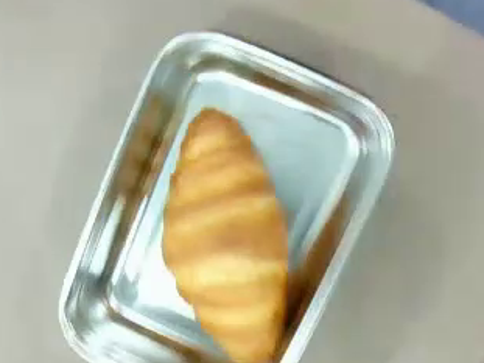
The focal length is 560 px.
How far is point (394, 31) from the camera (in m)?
0.305
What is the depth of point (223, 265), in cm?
28.9
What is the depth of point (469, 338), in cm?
33.0
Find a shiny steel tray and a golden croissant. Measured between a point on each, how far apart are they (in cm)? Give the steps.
Shiny steel tray: at (324, 140), depth ≈ 31.6 cm
Golden croissant: at (223, 215), depth ≈ 28.8 cm
Offset across the image ≈ 7.2 cm
Depth offset = 31.6 - 28.8 = 2.8 cm
Straight-line distance = √(offset across the image² + depth offset²) = √(7.2² + 2.8²) = 7.7 cm
